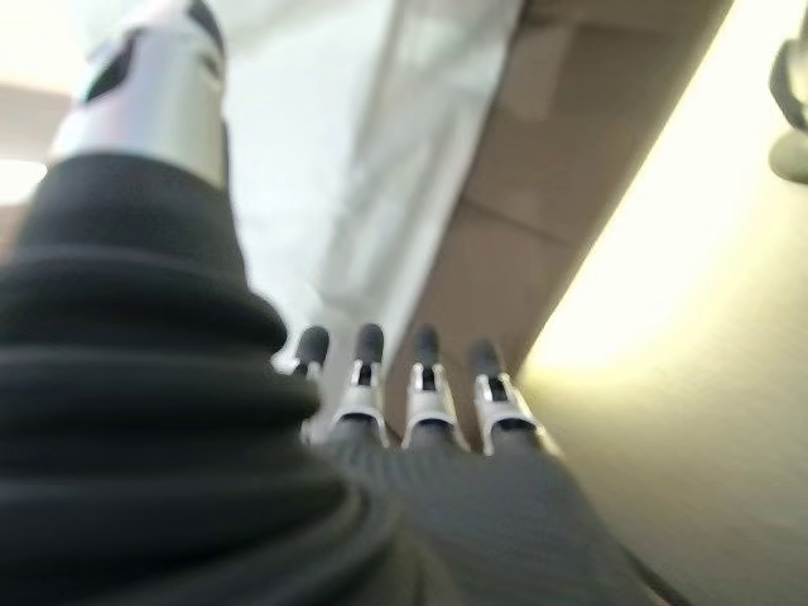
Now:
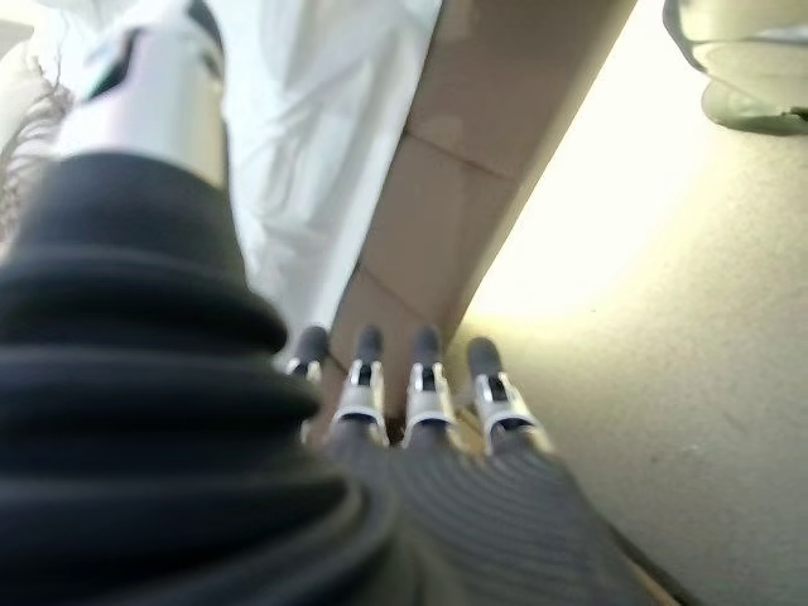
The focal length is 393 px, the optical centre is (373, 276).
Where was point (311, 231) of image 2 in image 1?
[364, 297]
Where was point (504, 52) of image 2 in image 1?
[561, 128]
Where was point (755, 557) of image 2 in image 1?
out of view
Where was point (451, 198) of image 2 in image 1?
[509, 265]
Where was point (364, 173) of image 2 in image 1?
[417, 241]
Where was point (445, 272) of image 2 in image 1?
[505, 338]
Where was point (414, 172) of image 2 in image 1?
[469, 238]
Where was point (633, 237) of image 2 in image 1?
[701, 299]
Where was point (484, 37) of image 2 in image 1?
[539, 114]
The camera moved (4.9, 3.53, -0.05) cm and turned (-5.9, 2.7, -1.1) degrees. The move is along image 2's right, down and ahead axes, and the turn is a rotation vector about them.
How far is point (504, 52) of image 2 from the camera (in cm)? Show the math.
In image 1: (561, 128)
Lens distortion: small
Without the rotation = (561, 128) rotated by (5.9, -2.7, 1.1) degrees = (550, 87)
Parallax in x = 550 - 504 = 46 px
Pixels from centre = 550 - 373 = 177 px
Depth = (focal length * move right - pixels from centre * move ahead) / parallax = (393 * 4.9 - 177 * (-0.05)) / 46 = (1925.7 - (-8.85)) / 46 = 1934.55 / 46 = 42.1 cm
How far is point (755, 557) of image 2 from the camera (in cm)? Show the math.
In image 1: out of view, so can't triangulate
Depth by eye ≈ 49.7 cm
